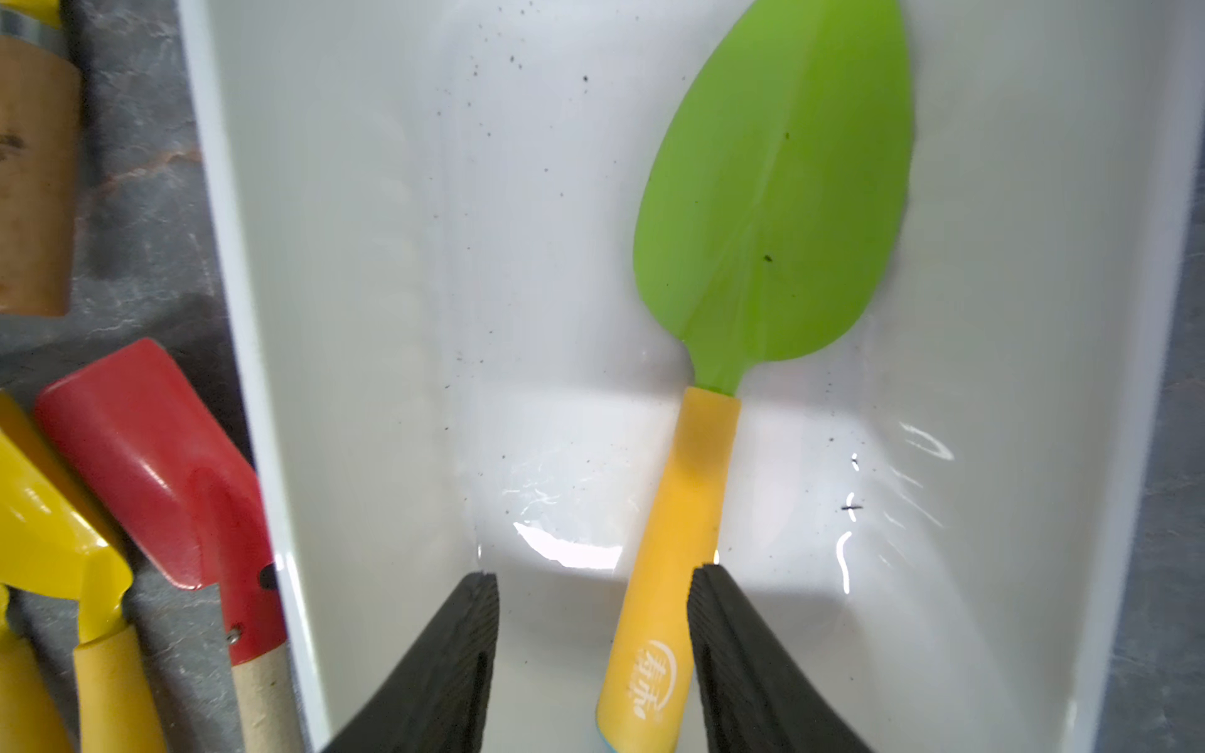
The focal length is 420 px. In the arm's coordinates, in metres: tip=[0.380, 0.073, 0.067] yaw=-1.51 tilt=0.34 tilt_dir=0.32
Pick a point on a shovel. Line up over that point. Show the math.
Shovel: at (773, 195)
Spot straight below the gripper: (609, 496)
Error right in the picture ≈ 0.046 m
Error up in the picture ≈ 0.092 m
Picture right, in the arm's axes = (cos(yaw), sin(yaw)) = (cos(-1.51), sin(-1.51)) = (0.061, -0.998)
Picture up, in the arm's axes = (-sin(yaw), cos(yaw)) = (0.998, 0.061)
Move = error right · picture right + error up · picture up = 0.046 · (0.061, -0.998) + 0.092 · (0.998, 0.061) = (0.095, -0.040) m
Goal = tip + move = (0.380, 0.073) + (0.095, -0.040) = (0.475, 0.033) m
Length of the move = √(0.095² + (-0.040)²) = 0.103 m
Lined up before moving (within 0.02 m)? 0.103 ≥ 0.02, so no
